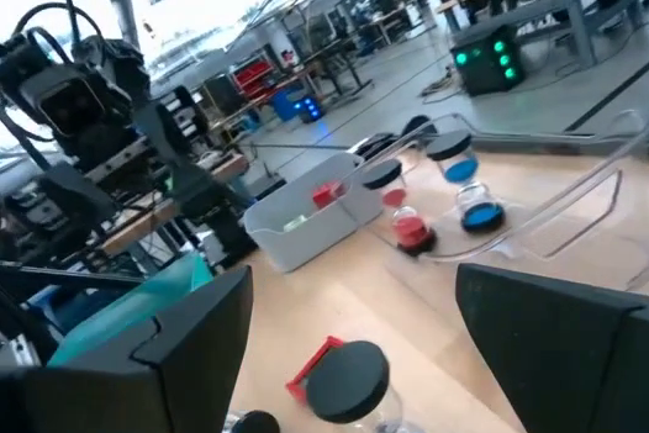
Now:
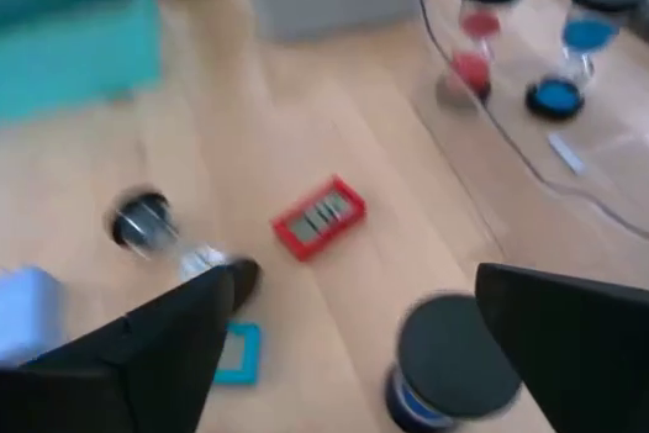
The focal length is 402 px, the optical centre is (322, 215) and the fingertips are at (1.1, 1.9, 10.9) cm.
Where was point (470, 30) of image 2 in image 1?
[391, 202]
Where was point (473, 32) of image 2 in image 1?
[394, 203]
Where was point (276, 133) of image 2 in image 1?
[293, 327]
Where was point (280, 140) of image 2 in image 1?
[295, 330]
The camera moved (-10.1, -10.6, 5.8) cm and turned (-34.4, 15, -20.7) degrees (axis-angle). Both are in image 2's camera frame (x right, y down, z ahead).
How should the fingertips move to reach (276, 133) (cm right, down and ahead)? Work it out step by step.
Same point in image 1: (293, 327)
Lens distortion: small
Corrected for the turn = (293, 327) rotated by (34.4, -15, 20.7) degrees = (184, 40)
Shift in y = 40 - 133 = -93 px
Pixels from centre = 40 - 215 = -175 px
Depth = (focal length · move down - pixels from centre · move ahead) / shift = (402 · (-10.6) - (-175) · 5.8) / (-93) = (-4261.2 - (-1015)) / (-93) = -3246.2 / (-93) = 34.9 cm
Right of the camera = (x - centre x) · depth / focal length = (276 - 322) · 34.9 / 402 = -4.0 cm
Down from the camera = (y - centre y) · depth / focal length = (133 - 215) · 34.9 / 402 = -7.1 cm
Offset = (right, down, depth) - fingertips = (-4.0, -7.1, 34.9) - (1.1, 1.9, 10.9) = (-5.1, -9.0, 24.0) cm
Between the fingers? no
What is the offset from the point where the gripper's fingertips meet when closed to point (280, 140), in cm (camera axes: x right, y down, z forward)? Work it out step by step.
Same point in image 1: (295, 330)
Lens distortion: small
Corrected for the turn = (295, 330) rotated by (34.4, -15, 20.7) degrees = (186, 44)
Shift in y = 44 - 140 = -96 px
Pixels from centre = 44 - 215 = -171 px
Depth = (focal length · move down - pixels from centre · move ahead) / shift = (402 · (-10.6) - (-171) · 5.8) / (-96) = (-4261.2 - (-991.8)) / (-96) = -3269.4 / (-96) = 34.1 cm
Right of the camera = (x - centre x) · depth / focal length = (280 - 322) · 34.1 / 402 = -3.6 cm
Down from the camera = (y - centre y) · depth / focal length = (140 - 215) · 34.1 / 402 = -6.4 cm
Offset = (right, down, depth) - fingertips = (-3.6, -6.4, 34.1) - (1.1, 1.9, 10.9) = (-4.7, -8.3, 23.2) cm
Between the fingers? no
